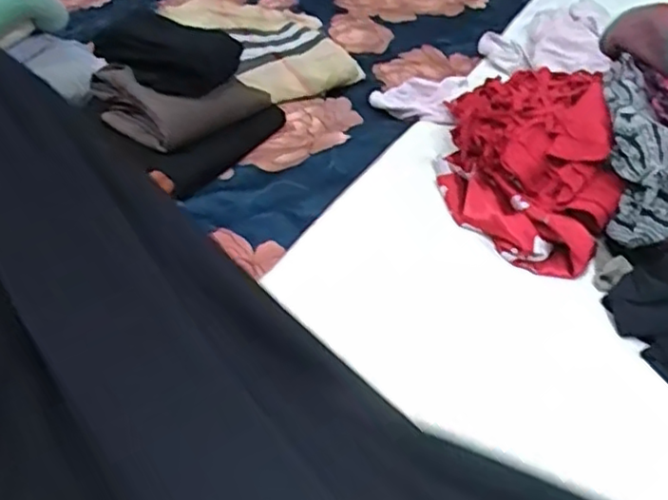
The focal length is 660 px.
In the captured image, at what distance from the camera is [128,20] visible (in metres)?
0.883

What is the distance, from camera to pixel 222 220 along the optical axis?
0.709m

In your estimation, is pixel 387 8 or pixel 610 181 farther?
pixel 387 8

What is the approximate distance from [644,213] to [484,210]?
0.517 ft

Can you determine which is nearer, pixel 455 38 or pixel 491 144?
pixel 491 144

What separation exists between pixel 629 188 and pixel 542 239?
9.7 centimetres

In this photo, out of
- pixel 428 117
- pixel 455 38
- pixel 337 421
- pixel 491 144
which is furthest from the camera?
pixel 455 38

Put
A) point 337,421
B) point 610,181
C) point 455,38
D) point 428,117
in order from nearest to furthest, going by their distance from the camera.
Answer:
point 337,421
point 610,181
point 428,117
point 455,38

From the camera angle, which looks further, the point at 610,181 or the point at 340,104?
the point at 340,104

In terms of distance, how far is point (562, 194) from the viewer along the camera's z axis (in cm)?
69.2

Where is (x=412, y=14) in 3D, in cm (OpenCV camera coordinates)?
(14.2, -42.5, 118.0)

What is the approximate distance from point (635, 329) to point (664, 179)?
15.2 cm

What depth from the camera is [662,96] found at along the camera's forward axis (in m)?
0.685

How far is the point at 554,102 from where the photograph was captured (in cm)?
73.0

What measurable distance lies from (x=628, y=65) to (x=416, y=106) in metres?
0.268

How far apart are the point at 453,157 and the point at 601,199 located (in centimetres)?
20.4

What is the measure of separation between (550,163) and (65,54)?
0.631 metres

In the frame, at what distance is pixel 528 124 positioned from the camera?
72.0 centimetres

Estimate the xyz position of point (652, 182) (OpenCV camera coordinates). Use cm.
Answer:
(30.8, -6.6, 63.0)

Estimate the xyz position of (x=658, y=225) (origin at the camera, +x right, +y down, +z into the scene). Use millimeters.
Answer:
(316, -24, 635)

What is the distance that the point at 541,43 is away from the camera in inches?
37.96

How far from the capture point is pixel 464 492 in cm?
30.6

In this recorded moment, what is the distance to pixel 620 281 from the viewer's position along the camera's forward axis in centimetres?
63.6
